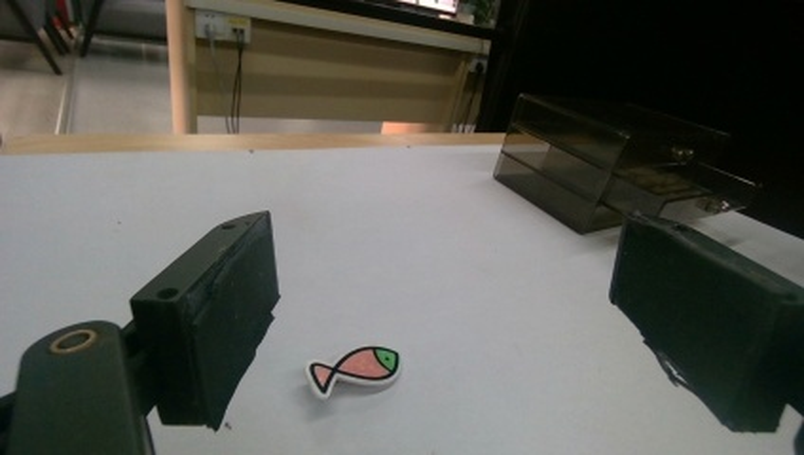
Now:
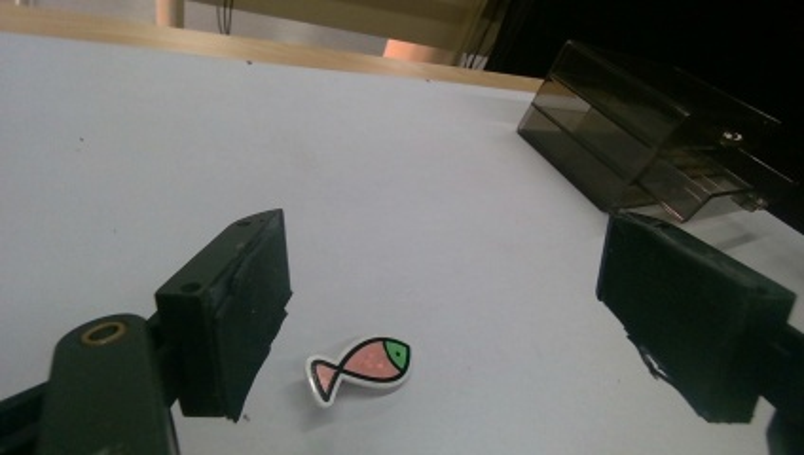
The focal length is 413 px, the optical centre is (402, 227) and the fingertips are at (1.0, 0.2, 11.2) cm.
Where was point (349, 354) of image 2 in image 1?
[343, 359]
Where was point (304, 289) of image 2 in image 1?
[304, 317]
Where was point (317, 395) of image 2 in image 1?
[316, 389]
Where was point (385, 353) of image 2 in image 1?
[376, 358]
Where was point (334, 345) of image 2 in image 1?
[331, 355]
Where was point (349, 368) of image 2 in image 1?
[343, 369]
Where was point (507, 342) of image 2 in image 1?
[490, 346]
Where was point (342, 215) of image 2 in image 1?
[335, 258]
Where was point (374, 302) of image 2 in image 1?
[365, 321]
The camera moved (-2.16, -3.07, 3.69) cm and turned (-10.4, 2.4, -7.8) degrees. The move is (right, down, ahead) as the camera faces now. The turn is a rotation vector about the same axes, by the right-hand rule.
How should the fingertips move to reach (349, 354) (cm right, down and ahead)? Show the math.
In image 1: (343, 359)
Lens distortion: small
With the camera's turn undone = (343, 359) rotated by (10.4, -2.4, 7.8) degrees = (316, 271)
Disparity in y = 271 − 354 = -83 px
Pixels from centre = 271 − 227 = 44 px
Depth = (focal length × move down − pixels from centre × move ahead) ÷ disparity = (413 × (-3.07) − 44 × 3.69) ÷ (-83) = (-1267.91 − 162.36) ÷ (-83) = -1430.27 ÷ (-83) = 17.2 cm
Right of the camera = (x − centre x) × depth ÷ focal length = (349 − 402) × 17.2 ÷ 413 = -2.2 cm
Down from the camera = (y − centre y) × depth ÷ focal length = (354 − 227) × 17.2 ÷ 413 = 5.3 cm
Offset = (right, down, depth) − fingertips = (-2.2, 5.3, 17.2) − (1.0, 0.2, 11.2) = (-3.2, 5.1, 6.0) cm
Would closing now pinch that exact spot? no
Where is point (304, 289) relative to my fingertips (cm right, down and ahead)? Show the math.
In image 1: (304, 317)
Lens distortion: small
With the camera's turn undone = (304, 317) rotated by (10.4, -2.4, 7.8) degrees = (281, 226)
Disparity in y = 226 − 289 = -63 px
Pixels from centre = 226 − 227 = -1 px
Depth = (focal length × move down − pixels from centre × move ahead) ÷ disparity = (413 × (-3.07) − (-1) × 3.69) ÷ (-63) = (-1267.91 − (-3.69)) ÷ (-63) = -1264.22 ÷ (-63) = 20.1 cm
Right of the camera = (x − centre x) × depth ÷ focal length = (304 − 402) × 20.1 ÷ 413 = -4.8 cm
Down from the camera = (y − centre y) × depth ÷ focal length = (289 − 227) × 20.1 ÷ 413 = 3.0 cm
Offset = (right, down, depth) − fingertips = (-4.8, 3.0, 20.1) − (1.0, 0.2, 11.2) = (-5.8, 2.8, 8.9) cm
Would closing now pinch that exact spot? no
